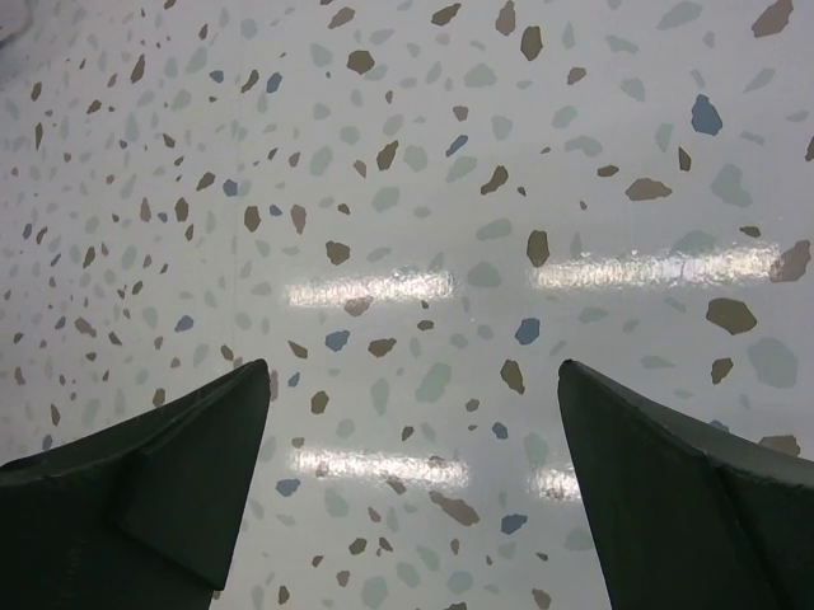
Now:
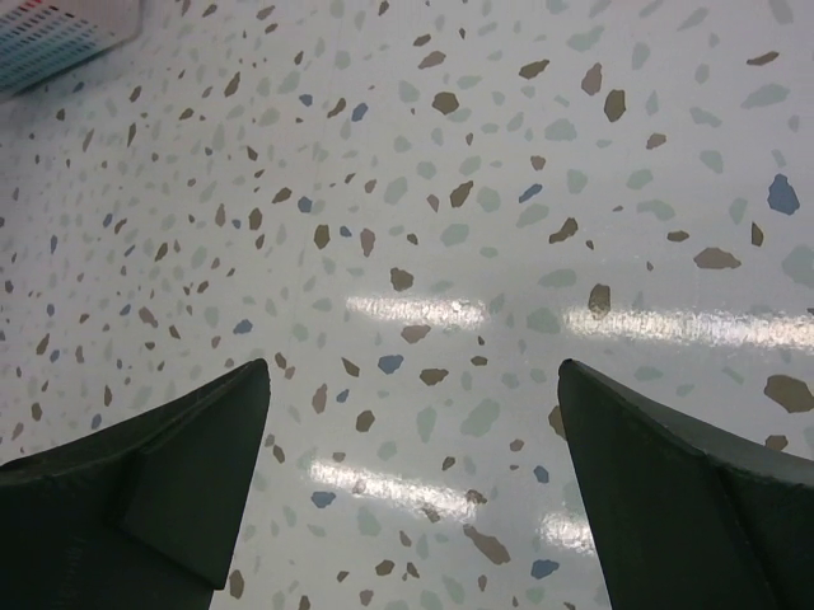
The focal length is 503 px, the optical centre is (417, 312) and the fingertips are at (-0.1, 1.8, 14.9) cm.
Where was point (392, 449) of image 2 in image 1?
[350, 426]
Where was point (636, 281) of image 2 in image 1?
[571, 222]
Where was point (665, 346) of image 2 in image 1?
[607, 284]
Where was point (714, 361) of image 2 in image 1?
[655, 293]
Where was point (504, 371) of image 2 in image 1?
[451, 332]
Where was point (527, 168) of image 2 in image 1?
[450, 120]
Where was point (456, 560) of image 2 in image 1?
[427, 528]
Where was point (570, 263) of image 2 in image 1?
[504, 213]
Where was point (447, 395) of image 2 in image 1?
[397, 365]
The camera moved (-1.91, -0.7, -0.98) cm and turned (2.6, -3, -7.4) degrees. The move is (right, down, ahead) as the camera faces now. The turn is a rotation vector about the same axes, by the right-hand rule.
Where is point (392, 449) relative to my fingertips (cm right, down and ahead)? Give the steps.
In image 1: (350, 426)
Lens distortion: small
With the camera's turn undone = (350, 426) rotated by (-2.6, 3, 7.4) degrees = (360, 441)
Shift in x = 360 - 392 = -32 px
Pixels from centre = 360 - 417 = -57 px
Depth = (focal length · move right - pixels from centre · move ahead) / shift = (503 · (-1.91) - (-57) · (-0.98)) / (-32) = (-960.73 - 55.86) / (-32) = -1016.59 / (-32) = 31.8 cm
Right of the camera = (x - centre x) · depth / focal length = (392 - 417) · 31.8 / 503 = -1.6 cm
Down from the camera = (y - centre y) · depth / focal length = (449 - 312) · 31.8 / 503 = 8.7 cm
Offset = (right, down, depth) - fingertips = (-1.6, 8.7, 31.8) - (-0.1, 1.8, 14.9) = (-1.5, 6.9, 16.9) cm
Between the fingers? no
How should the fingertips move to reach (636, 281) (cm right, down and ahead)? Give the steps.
In image 1: (571, 222)
Lens distortion: small
With the camera's turn undone = (571, 222) rotated by (-2.6, 3, 7.4) degrees = (608, 266)
Shift in x = 608 - 636 = -28 px
Pixels from centre = 608 - 417 = 191 px
Depth = (focal length · move right - pixels from centre · move ahead) / shift = (503 · (-1.91) - 191 · (-0.98)) / (-28) = (-960.73 - (-187.18)) / (-28) = -773.55 / (-28) = 27.6 cm
Right of the camera = (x - centre x) · depth / focal length = (636 - 417) · 27.6 / 503 = 12.0 cm
Down from the camera = (y - centre y) · depth / focal length = (281 - 312) · 27.6 / 503 = -1.7 cm
Offset = (right, down, depth) - fingertips = (12.0, -1.7, 27.6) - (-0.1, 1.8, 14.9) = (12.1, -3.5, 12.7) cm
Between the fingers? no
